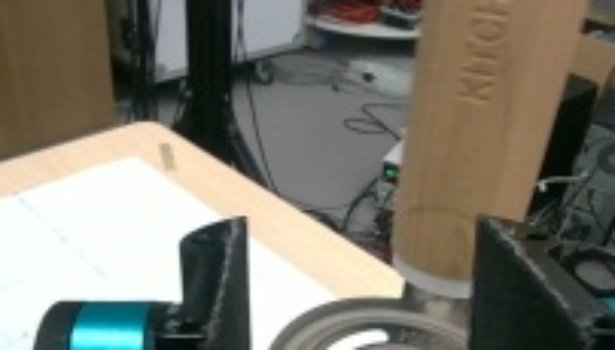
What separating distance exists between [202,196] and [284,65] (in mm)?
2137

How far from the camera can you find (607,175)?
1.655 metres

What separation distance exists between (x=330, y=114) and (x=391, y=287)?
1870 mm

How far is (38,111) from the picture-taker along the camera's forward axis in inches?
76.60

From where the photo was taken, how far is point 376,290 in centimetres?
53.4

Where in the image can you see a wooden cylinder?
(513, 53)

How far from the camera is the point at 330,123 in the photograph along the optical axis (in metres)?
2.333

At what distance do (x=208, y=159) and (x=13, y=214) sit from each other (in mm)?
221

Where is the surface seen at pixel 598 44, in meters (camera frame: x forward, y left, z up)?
(2.301, -0.977, 0.434)

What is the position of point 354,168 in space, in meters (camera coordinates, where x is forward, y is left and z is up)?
(2.056, -0.144, 0.015)

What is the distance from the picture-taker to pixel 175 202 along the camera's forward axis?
63.5 centimetres

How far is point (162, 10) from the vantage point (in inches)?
83.20

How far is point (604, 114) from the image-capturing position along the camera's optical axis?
1.683m

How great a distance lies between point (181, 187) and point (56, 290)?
0.183 m

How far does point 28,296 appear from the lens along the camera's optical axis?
50.4 cm
